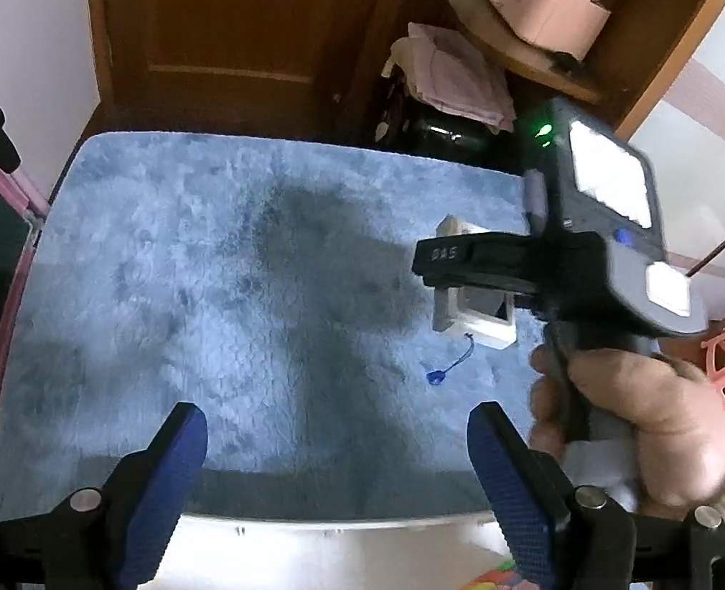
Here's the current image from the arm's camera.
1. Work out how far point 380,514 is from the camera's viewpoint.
~292 mm.
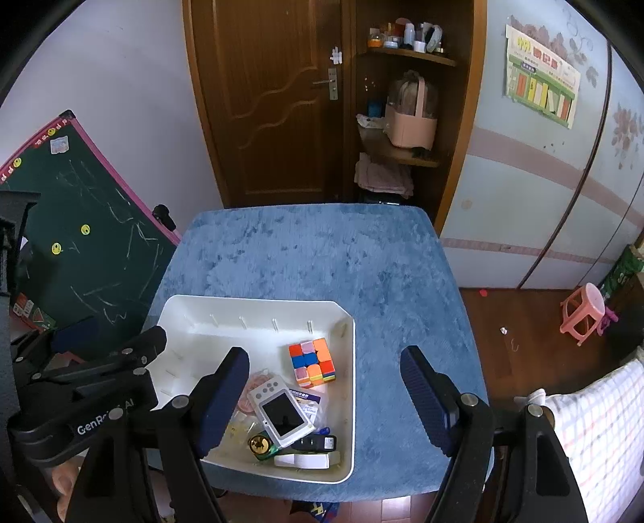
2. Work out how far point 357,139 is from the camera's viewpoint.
~1237 mm.
